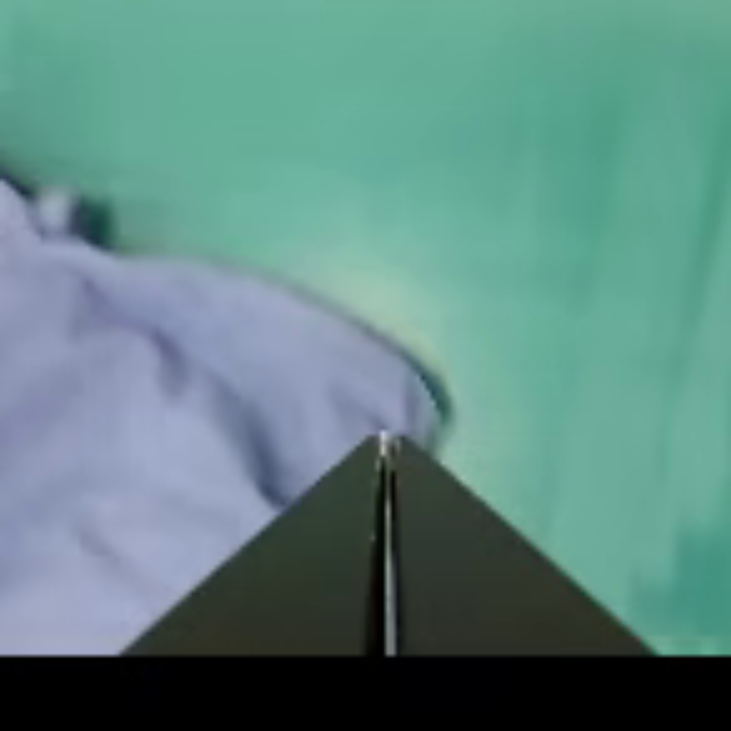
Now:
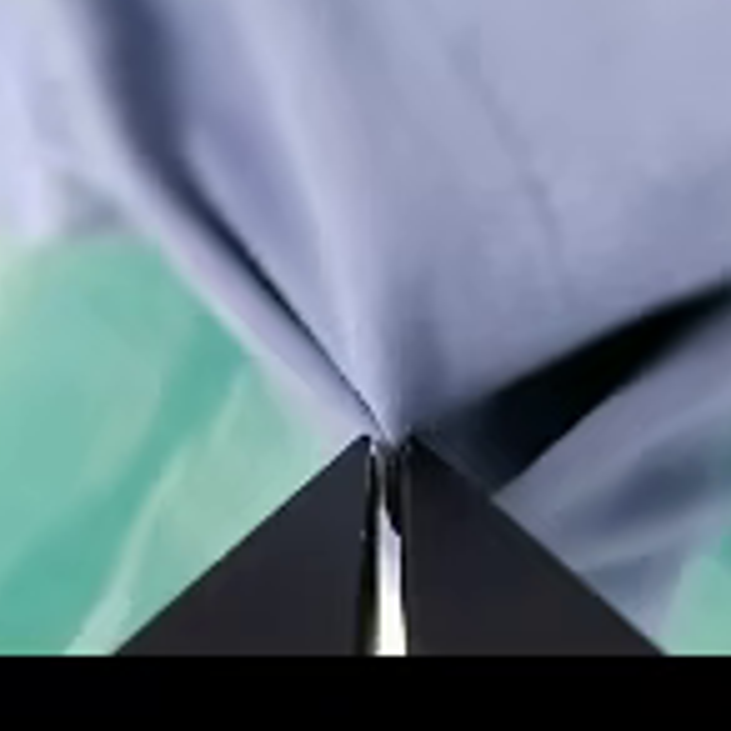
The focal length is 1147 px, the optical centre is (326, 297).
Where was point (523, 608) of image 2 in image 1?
on the gripper
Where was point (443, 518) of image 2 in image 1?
on the gripper
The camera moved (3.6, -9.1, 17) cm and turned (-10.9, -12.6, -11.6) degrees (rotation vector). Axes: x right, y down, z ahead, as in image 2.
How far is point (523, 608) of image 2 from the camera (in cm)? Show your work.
Match in image 1: it moves with the camera, so can't triangulate
Depth by eye ~ 11.1 cm
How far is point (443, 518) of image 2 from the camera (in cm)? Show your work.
Match in image 1: it moves with the camera, so can't triangulate
Depth by eye ~ 13.5 cm
